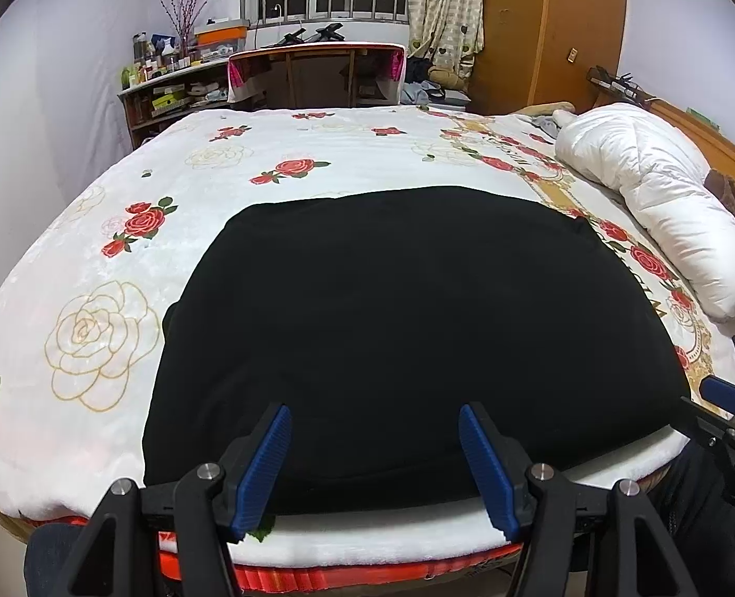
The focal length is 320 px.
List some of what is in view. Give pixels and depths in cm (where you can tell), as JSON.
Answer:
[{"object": "rolled white duvet", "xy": [681, 199]}, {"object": "large black garment", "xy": [409, 330], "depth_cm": 22.6}, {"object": "white rose-print cover", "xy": [117, 299], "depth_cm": 33.0}, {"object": "desk", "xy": [321, 74], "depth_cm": 165.0}]

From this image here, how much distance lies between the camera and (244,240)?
0.999ft

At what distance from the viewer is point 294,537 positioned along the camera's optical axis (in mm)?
180

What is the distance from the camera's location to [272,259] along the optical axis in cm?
28.2

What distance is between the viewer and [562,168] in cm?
83.3

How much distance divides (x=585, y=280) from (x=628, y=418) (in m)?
0.14

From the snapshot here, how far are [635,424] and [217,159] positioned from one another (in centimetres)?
89.9

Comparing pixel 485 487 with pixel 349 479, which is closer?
pixel 485 487

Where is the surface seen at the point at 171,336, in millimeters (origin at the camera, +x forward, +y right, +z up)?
(225, -159, -28)

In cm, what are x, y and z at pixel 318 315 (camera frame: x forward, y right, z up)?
(23.7, -3.6, -1.3)

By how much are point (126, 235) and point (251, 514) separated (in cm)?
54.4

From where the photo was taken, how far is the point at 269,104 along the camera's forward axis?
1612 millimetres

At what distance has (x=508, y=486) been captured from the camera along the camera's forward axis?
0.06m

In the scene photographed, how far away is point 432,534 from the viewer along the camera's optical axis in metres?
0.18

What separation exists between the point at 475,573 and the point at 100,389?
0.42m

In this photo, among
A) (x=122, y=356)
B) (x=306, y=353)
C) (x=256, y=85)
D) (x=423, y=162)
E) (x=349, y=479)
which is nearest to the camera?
(x=349, y=479)

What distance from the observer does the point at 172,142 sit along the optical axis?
2.482 ft

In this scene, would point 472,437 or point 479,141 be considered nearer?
point 472,437
